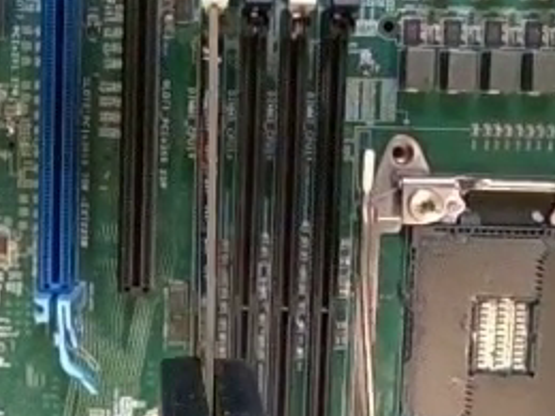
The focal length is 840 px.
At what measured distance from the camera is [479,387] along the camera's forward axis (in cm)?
23.3

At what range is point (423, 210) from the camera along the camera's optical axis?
8.72 inches

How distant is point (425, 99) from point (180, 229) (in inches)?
2.79

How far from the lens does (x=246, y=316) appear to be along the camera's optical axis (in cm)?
22.1

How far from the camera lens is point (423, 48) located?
21.8 centimetres

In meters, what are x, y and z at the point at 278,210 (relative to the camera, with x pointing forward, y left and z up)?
(0.218, 0.000, 0.000)

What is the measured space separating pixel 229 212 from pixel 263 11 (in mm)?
51

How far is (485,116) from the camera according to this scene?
0.22 metres

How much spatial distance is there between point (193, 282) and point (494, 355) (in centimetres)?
8.0

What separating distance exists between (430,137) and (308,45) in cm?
4.0

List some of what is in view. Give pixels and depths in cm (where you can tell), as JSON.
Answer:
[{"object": "square metal CPU socket", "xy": [504, 316], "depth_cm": 23.1}, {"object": "ram", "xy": [210, 180]}]

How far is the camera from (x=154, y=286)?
0.22 meters

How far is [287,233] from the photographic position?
22.0cm

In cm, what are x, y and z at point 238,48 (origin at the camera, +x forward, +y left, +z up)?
(21.1, 1.0, 4.0)

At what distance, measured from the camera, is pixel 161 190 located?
216mm
